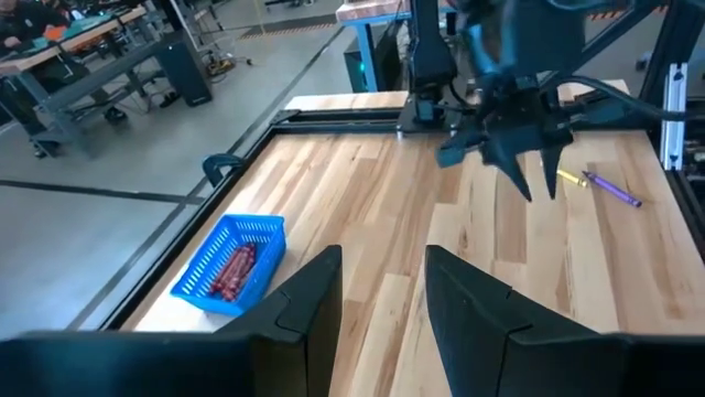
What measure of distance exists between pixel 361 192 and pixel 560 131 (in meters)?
0.348

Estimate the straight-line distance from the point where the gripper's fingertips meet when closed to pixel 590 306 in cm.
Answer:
39.4

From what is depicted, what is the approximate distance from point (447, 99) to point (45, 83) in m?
3.401

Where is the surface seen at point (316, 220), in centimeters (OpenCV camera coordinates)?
(-6.4, 3.1, 60.2)

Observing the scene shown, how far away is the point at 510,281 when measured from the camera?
0.439 m

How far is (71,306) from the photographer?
1.809 m

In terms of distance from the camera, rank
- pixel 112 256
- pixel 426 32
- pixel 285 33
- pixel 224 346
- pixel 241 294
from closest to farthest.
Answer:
1. pixel 224 346
2. pixel 241 294
3. pixel 426 32
4. pixel 112 256
5. pixel 285 33

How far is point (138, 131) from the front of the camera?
3.337 m

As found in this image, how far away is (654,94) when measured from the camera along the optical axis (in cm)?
54.3

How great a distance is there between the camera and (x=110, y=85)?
3677 millimetres

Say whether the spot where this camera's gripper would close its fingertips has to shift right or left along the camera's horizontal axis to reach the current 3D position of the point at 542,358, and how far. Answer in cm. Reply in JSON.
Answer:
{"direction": "right", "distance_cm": 1.7}

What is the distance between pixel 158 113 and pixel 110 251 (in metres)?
2.011

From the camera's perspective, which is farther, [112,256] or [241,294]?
[112,256]

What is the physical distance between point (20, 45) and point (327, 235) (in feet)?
10.940

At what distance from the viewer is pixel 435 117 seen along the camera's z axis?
2.322 ft

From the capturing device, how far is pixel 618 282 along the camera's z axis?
0.406 metres

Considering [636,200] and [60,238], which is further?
[60,238]

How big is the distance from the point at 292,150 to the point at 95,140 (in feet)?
11.547

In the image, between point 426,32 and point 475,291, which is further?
point 426,32

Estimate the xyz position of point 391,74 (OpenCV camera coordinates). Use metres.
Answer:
(0.226, -0.777, 2.182)

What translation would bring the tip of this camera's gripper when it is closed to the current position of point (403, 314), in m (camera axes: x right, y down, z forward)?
(0.050, 0.120, 0.329)

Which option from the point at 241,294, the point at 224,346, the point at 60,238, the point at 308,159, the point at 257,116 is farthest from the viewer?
the point at 257,116

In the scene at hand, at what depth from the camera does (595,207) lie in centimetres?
49.2

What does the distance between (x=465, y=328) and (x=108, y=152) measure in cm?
379.4

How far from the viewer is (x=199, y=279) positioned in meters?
0.515

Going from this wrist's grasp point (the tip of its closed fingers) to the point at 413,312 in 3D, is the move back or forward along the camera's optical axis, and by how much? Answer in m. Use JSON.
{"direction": "forward", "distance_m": 0.328}

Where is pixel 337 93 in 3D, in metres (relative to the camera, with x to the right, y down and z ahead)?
(-0.143, -0.914, 3.015)
